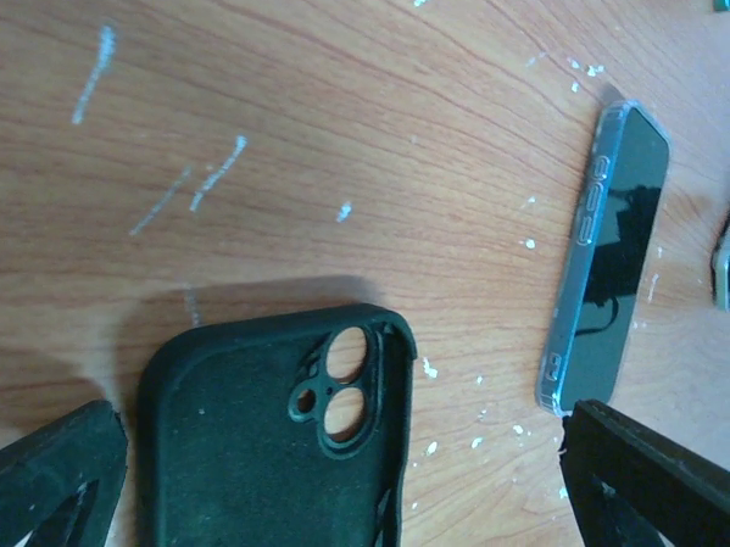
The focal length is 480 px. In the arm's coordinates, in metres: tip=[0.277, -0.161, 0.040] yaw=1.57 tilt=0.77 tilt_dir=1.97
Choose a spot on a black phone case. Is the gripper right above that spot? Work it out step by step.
Black phone case: at (238, 468)
Spot straight below the gripper: (267, 387)
Error right in the picture ≈ -0.008 m
Error up in the picture ≈ -0.018 m
Picture right, in the arm's axes = (cos(yaw), sin(yaw)) = (cos(1.57), sin(1.57)) = (0.001, 1.000)
Picture up, in the arm's axes = (-sin(yaw), cos(yaw)) = (-1.000, 0.001)
Move = error right * picture right + error up * picture up = -0.008 * (0.001, 1.000) + (-0.018) * (-1.000, 0.001) = (0.018, -0.008) m
Target = tip + move = (0.277, -0.161) + (0.018, -0.008) = (0.295, -0.169) m
Length of the move = sqrt(0.018^2 + (-0.008)^2) = 0.01970 m
Lined up (within 0.02 m)? 0.01970 < 0.02, so yes
